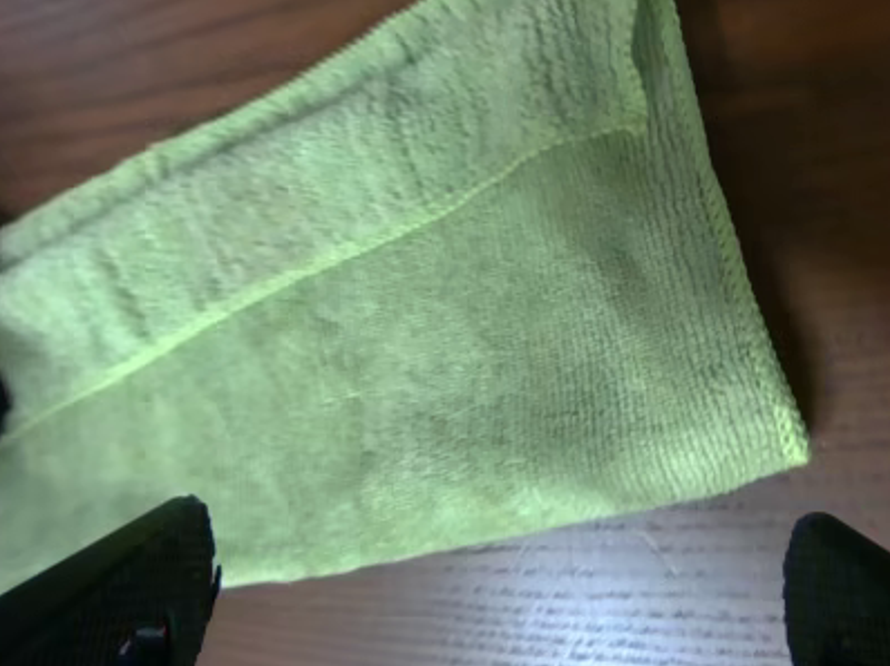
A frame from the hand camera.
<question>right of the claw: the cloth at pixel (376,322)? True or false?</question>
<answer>False</answer>
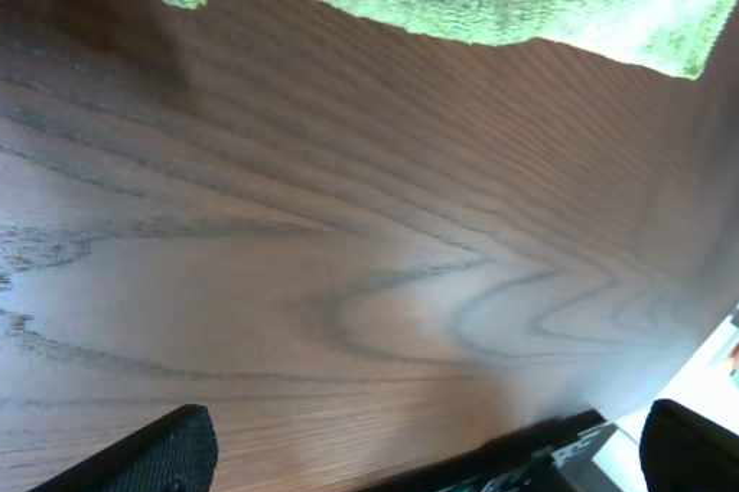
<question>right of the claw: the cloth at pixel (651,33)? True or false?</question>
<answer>True</answer>
